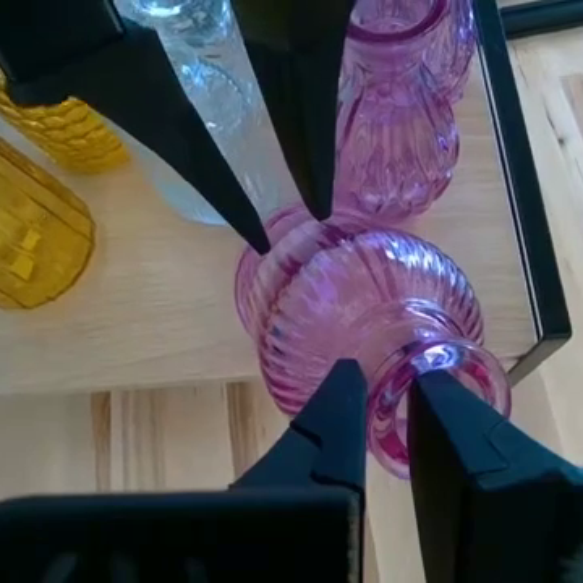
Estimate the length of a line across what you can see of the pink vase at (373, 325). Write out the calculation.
Physical size ≈ 5.9 cm
Opposite edges: (268, 387), (462, 274)
Apparent size = √((462 - 268)² + (387 - 274)²) = 225 px
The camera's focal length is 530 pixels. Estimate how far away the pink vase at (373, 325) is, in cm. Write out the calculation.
Depth = focal length × physical size / apparent size = 530 × 5.9 / 225 = 13.9 cm
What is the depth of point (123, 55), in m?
0.105
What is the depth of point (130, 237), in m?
0.270
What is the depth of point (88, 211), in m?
0.268
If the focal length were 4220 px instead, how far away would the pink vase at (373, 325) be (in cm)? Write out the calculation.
Depth = focal length × physical size / apparent size = 4220 × 5.9 / 225 = 110.7 cm
